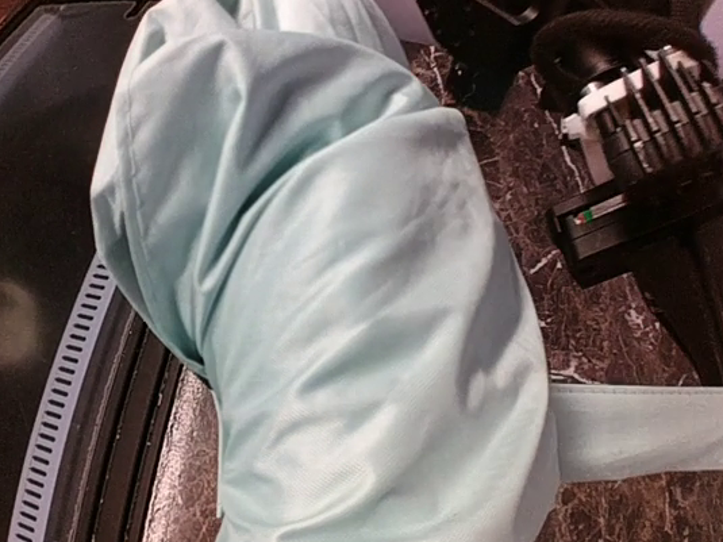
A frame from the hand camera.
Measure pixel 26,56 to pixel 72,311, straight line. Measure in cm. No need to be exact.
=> 47
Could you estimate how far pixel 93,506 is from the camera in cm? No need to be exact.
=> 31
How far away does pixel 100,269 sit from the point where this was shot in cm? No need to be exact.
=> 40
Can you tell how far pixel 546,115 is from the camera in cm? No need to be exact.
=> 58
